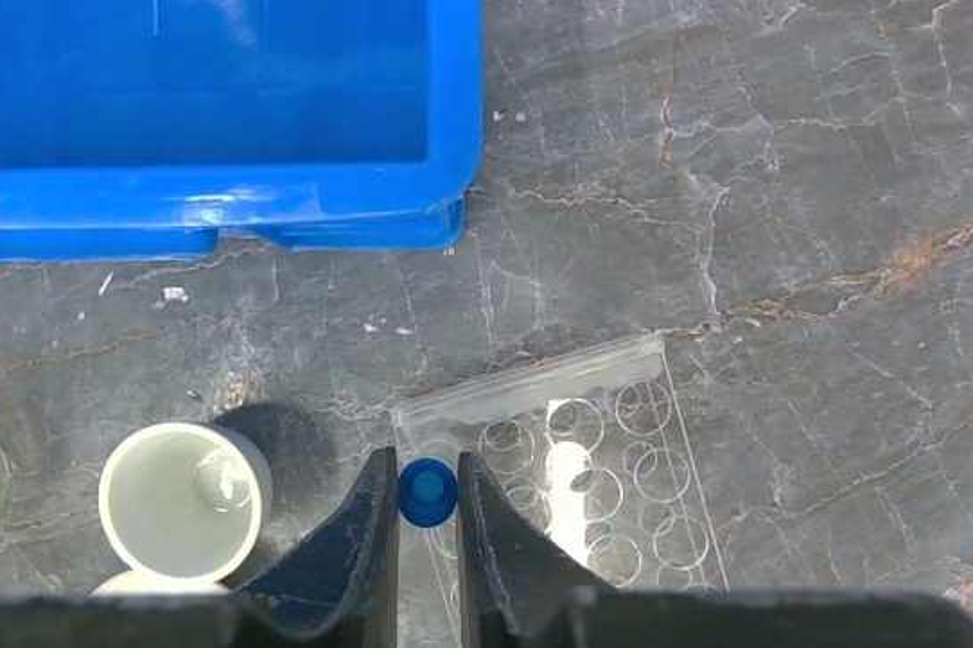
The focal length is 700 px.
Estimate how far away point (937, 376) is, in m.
0.215
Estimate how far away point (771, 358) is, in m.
0.217
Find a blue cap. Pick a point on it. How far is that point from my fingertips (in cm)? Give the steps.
Where the fingertips would meet: pixel (430, 469), depth ≈ 14.9 cm
Blue cap: pixel (429, 487), depth ≈ 14.0 cm
Forward = object depth − fingertip depth = 14.0 − 14.9 = -0.9 cm
Right of the fingertips ≈ 0.0 cm
Down from the fingertips ≈ 0.2 cm
Distance = √(forward² + right² + down²) = √((-0.9)² + 0.0² + 0.2²) = 0.9 cm
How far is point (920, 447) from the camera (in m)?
0.215
